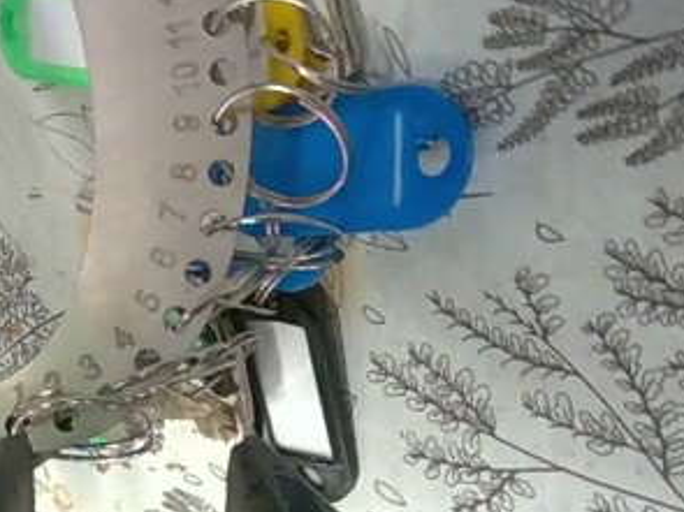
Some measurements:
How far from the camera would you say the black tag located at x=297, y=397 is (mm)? 196
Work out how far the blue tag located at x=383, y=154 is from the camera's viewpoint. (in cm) 15.5
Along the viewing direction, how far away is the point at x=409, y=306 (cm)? 17.7
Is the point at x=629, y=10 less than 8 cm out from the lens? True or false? False.
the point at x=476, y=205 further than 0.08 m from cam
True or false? True.
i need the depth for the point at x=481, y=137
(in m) 0.159
